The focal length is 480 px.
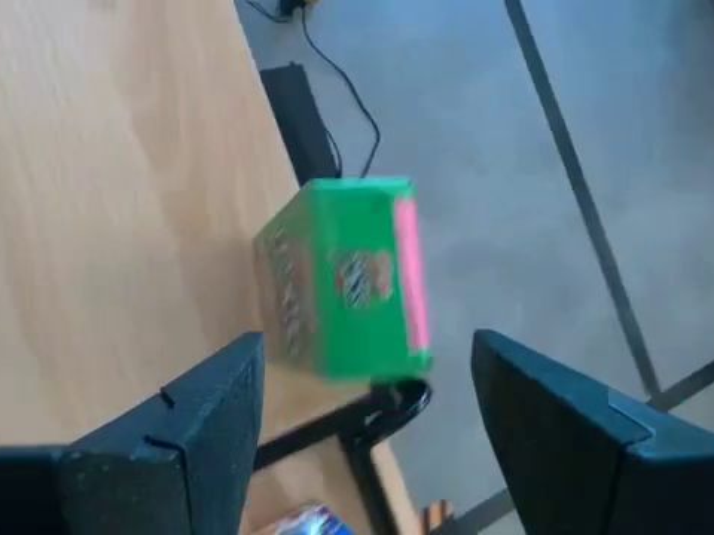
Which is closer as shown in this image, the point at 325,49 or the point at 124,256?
the point at 124,256

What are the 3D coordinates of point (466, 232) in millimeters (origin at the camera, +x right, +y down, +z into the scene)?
(345, -111, 1558)

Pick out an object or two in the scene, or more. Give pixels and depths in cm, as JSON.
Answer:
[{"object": "green cereal box", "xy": [345, 280], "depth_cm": 17.1}]

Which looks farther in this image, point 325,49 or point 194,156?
point 325,49

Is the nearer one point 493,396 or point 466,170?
point 493,396

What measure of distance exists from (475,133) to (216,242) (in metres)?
1.48

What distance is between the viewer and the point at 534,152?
1.70 m

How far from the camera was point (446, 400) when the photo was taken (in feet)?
4.83

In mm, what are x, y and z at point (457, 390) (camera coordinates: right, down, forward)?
(303, 374, 1487)

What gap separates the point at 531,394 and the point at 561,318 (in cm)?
172.0

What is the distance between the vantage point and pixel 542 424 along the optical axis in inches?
3.10

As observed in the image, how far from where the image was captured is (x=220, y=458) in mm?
70

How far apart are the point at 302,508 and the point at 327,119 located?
1195 mm

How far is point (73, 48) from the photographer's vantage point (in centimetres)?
25.8

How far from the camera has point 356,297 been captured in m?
0.17

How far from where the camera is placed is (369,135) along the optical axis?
4.816ft

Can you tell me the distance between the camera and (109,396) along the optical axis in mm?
245

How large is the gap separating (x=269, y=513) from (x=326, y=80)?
4.194ft
